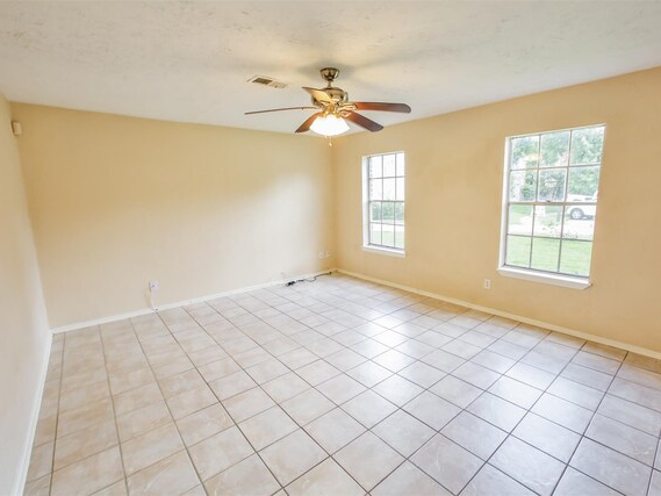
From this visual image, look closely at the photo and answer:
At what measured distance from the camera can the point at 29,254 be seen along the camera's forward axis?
317 centimetres

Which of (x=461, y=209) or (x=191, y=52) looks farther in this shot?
(x=461, y=209)

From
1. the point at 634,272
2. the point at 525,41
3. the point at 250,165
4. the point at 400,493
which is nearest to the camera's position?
the point at 400,493

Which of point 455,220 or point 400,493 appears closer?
point 400,493

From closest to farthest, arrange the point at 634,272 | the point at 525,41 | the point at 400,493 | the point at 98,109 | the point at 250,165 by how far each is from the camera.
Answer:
the point at 400,493 → the point at 525,41 → the point at 634,272 → the point at 98,109 → the point at 250,165

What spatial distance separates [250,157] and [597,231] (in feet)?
14.2

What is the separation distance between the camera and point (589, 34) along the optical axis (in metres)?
1.99

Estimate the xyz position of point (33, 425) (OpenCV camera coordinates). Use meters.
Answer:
(-1.95, 1.17, 2.25)

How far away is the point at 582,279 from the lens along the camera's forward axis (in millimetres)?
3152

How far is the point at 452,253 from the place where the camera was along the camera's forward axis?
165 inches

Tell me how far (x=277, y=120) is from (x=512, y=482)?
4.21m

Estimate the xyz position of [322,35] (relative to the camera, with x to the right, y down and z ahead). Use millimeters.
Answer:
(-45, -1298, 1999)

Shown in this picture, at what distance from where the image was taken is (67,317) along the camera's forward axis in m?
3.81

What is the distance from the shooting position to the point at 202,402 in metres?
2.46

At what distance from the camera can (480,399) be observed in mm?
2335

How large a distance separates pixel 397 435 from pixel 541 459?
814 mm

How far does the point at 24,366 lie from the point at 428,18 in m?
3.44

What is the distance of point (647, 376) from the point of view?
248 cm

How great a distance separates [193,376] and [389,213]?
3553mm

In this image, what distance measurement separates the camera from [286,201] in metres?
5.35

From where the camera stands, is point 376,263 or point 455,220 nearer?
point 455,220

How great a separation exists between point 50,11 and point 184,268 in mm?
3178

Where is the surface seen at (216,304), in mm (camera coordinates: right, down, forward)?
(-1542, 777, 4540)
